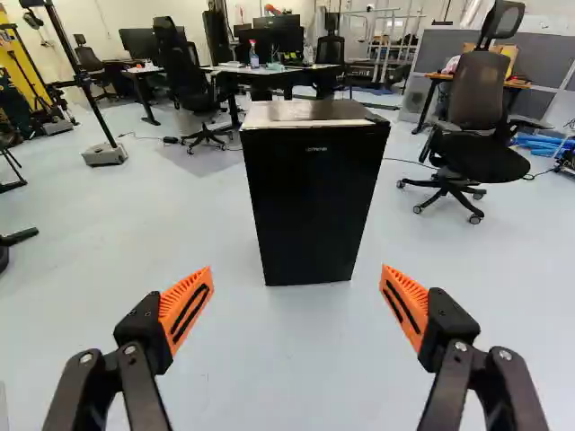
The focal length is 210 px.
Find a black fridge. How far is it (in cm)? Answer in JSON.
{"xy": [315, 201], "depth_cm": 80.0}
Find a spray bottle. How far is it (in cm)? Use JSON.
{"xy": [253, 57], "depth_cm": 215.7}
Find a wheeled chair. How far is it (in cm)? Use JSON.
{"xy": [477, 166], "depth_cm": 126.2}
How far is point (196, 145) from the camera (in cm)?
250.9
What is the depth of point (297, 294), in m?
1.081
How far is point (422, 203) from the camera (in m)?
1.566
